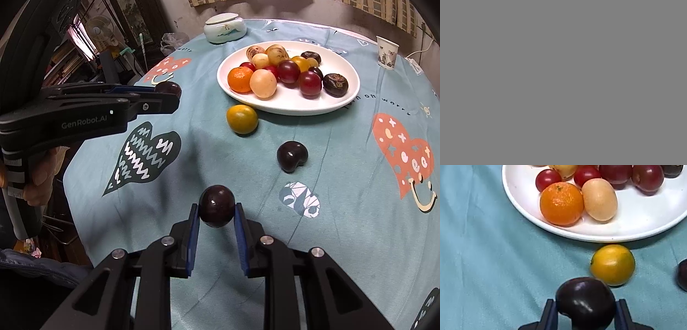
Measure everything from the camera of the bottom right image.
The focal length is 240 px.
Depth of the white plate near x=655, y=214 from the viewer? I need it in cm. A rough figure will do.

27cm

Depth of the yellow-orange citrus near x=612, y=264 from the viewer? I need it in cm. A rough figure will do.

21cm

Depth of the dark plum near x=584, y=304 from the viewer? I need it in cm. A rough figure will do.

11cm

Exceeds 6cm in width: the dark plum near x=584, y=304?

No

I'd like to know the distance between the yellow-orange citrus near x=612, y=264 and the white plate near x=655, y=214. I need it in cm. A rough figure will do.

9cm

